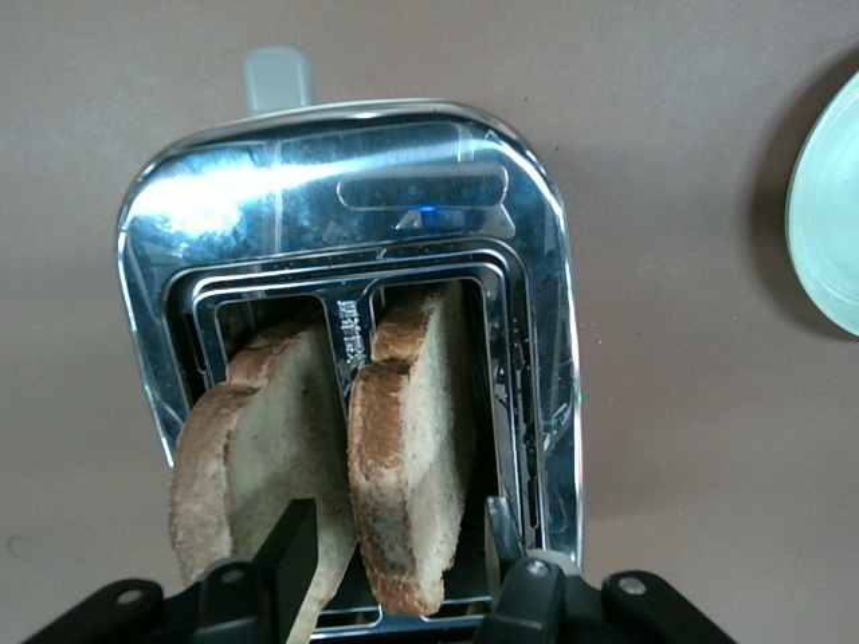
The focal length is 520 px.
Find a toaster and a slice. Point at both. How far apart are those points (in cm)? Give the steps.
Toaster: pixel (266, 218), depth: about 15.8 cm
Slice: pixel (412, 432), depth: about 14.8 cm
Difference in the image plane: about 7.8 cm
Depth difference = 15.8 - 14.8 = 1.0 cm
Straight-line distance = sqrt(difference in the image plane^2 + depth difference^2) = sqrt(7.8^2 + 1.0^2) = 7.9 cm
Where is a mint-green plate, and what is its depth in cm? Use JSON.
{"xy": [824, 184], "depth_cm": 31.7}
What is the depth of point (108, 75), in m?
0.312
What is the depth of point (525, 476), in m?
0.187
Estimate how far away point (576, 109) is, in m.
0.317
